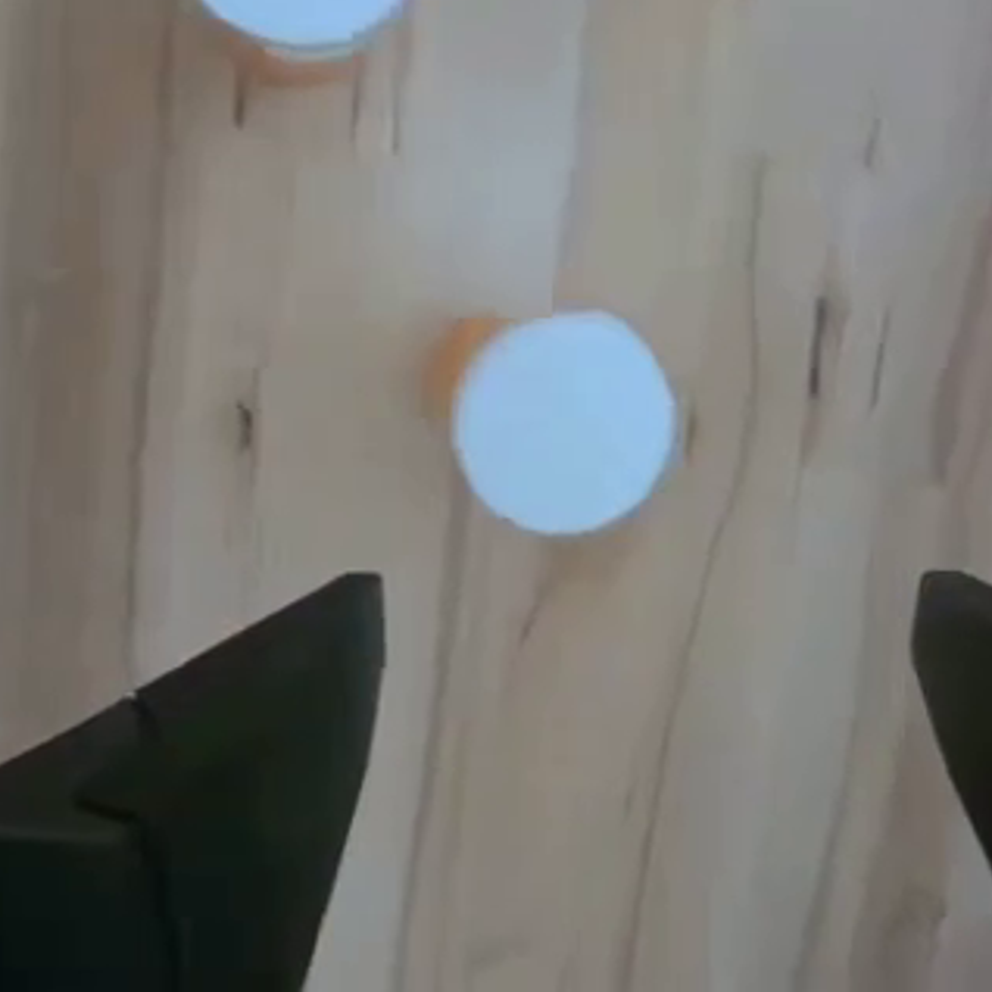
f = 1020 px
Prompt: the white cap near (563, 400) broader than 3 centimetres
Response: Yep.

